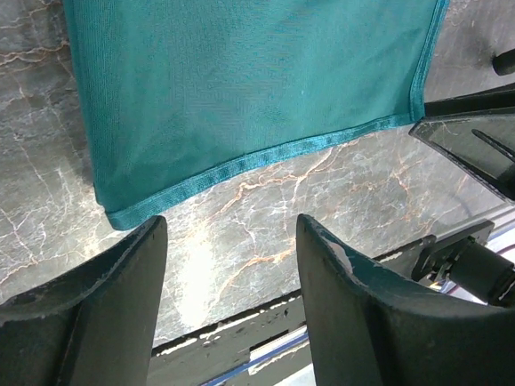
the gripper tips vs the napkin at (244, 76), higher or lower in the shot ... lower
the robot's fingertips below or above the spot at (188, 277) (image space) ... above
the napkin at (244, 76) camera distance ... 18.7 cm
